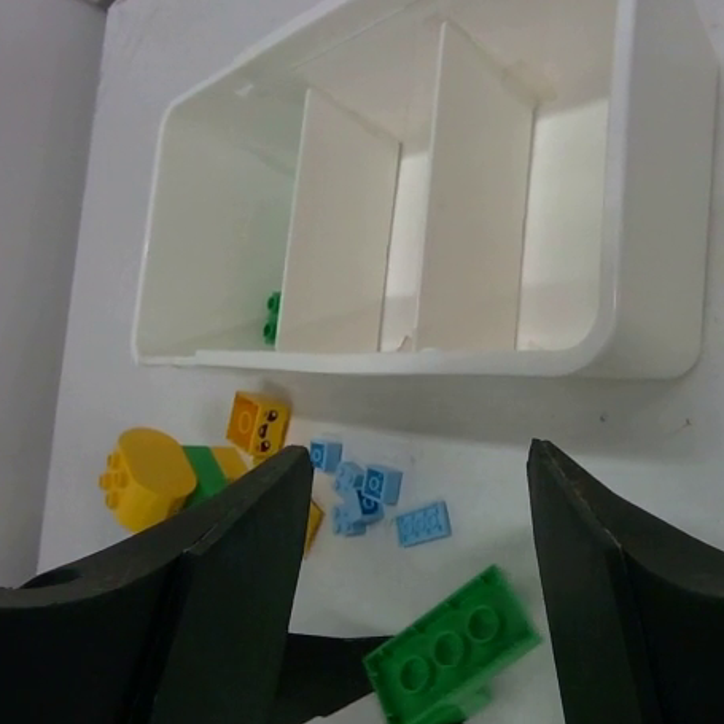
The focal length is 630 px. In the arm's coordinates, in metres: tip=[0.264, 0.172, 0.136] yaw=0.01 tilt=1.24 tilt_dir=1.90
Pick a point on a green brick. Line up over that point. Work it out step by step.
Green brick: at (432, 673)
Going straight down, the gripper lands at: (639, 480)
Offset right in the picture ≈ -0.066 m
Offset up in the picture ≈ -0.067 m
Picture right, in the arm's axes = (cos(yaw), sin(yaw)) = (cos(0.01), sin(0.01)) = (1.000, 0.010)
Picture up, in the arm's axes = (-sin(yaw), cos(yaw)) = (-0.010, 1.000)
Move = offset right * picture right + offset up * picture up = -0.066 * (1.000, 0.010) + (-0.067) * (-0.010, 1.000) = (-0.065, -0.068) m
New position = tip + move = (0.264, 0.172) + (-0.065, -0.068) = (0.199, 0.104) m
Length of the move = sqrt((-0.065)^2 + (-0.068)^2) = 0.094 m
Lined up already (within 0.02 m)? 0.094 >= 0.02, so no
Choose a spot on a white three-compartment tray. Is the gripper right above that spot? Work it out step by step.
White three-compartment tray: at (460, 174)
Going straight down, the gripper lands at: (639, 480)
Offset right in the picture ≈ -0.032 m
Offset up in the picture ≈ 0.113 m
Picture right, in the arm's axes = (cos(yaw), sin(yaw)) = (cos(0.01), sin(0.01)) = (1.000, 0.010)
Picture up, in the arm's axes = (-sin(yaw), cos(yaw)) = (-0.010, 1.000)
Move = offset right * picture right + offset up * picture up = -0.032 * (1.000, 0.010) + 0.113 * (-0.010, 1.000) = (-0.033, 0.113) m
New position = tip + move = (0.264, 0.172) + (-0.033, 0.113) = (0.231, 0.285) m
Length of the move = sqrt((-0.033)^2 + 0.113^2) = 0.118 m
Lined up (within 0.02 m)? 0.118 >= 0.02, so no
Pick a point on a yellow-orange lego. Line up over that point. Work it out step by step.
Yellow-orange lego: at (148, 479)
Going straight down, the gripper lands at: (639, 480)
Offset right in the picture ≈ -0.259 m
Offset up in the picture ≈ 0.014 m
Picture right, in the arm's axes = (cos(yaw), sin(yaw)) = (cos(0.01), sin(0.01)) = (1.000, 0.010)
Picture up, in the arm's axes = (-sin(yaw), cos(yaw)) = (-0.010, 1.000)
Move = offset right * picture right + offset up * picture up = -0.259 * (1.000, 0.010) + 0.014 * (-0.010, 1.000) = (-0.259, 0.011) m
New position = tip + move = (0.264, 0.172) + (-0.259, 0.011) = (0.005, 0.183) m
Length of the move = sqrt((-0.259)^2 + 0.011^2) = 0.259 m
Lined up already (within 0.02 m)? 0.259 >= 0.02, so no
